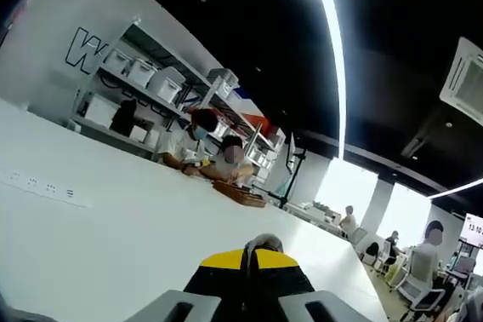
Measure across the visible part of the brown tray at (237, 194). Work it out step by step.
Real size ≈ 38.1 cm
Opposite edges: (212, 185), (265, 205)
Size in the image = √((265 − 212)² + (205 − 185)²) = 57 px
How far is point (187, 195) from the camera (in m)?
0.648
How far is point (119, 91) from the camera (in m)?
1.781
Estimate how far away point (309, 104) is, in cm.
345.8
